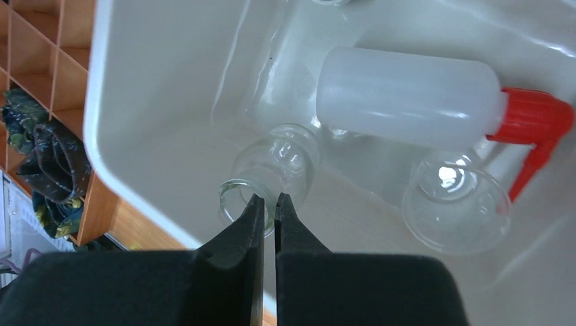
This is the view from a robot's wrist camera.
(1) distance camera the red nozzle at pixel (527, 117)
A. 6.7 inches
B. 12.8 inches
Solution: A. 6.7 inches
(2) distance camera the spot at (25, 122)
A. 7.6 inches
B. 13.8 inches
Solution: B. 13.8 inches
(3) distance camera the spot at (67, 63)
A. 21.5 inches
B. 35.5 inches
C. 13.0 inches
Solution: C. 13.0 inches
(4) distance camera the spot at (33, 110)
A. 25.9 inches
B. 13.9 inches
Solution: B. 13.9 inches
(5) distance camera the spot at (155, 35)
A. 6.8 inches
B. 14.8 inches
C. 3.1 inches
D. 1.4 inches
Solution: A. 6.8 inches
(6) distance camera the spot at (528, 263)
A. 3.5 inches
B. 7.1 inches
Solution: B. 7.1 inches
